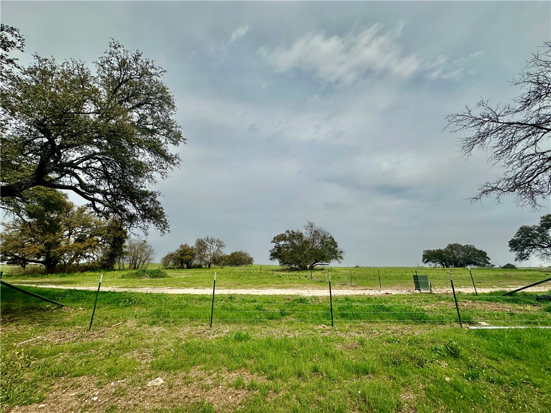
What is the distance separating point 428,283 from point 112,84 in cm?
2781

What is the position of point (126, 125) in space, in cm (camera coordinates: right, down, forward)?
(-665, -363, 962)

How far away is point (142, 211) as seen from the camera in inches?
487

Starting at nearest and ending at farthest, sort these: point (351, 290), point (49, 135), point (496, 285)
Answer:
point (49, 135), point (351, 290), point (496, 285)

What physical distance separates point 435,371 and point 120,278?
118 ft

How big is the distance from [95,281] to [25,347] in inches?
951

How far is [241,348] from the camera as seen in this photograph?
20.0 feet

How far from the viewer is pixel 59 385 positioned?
183 inches

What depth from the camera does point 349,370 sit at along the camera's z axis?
5031 millimetres

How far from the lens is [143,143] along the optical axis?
1088 centimetres

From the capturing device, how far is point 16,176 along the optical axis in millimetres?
9844

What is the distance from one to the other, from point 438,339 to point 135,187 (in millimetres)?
14428

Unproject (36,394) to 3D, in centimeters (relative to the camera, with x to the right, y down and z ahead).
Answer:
(-481, 378, 435)

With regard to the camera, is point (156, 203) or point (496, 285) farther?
point (496, 285)

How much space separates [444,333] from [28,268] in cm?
5498

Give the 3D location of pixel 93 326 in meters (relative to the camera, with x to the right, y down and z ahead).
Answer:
(-6.93, 4.57, 8.23)

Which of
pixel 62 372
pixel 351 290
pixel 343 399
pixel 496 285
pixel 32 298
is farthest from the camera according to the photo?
pixel 496 285

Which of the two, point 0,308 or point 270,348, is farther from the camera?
point 0,308

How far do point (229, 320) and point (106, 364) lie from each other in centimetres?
411

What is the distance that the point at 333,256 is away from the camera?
183 ft

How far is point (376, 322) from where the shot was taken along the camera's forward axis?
333 inches

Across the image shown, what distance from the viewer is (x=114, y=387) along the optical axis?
14.9 ft

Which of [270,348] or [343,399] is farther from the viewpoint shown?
[270,348]
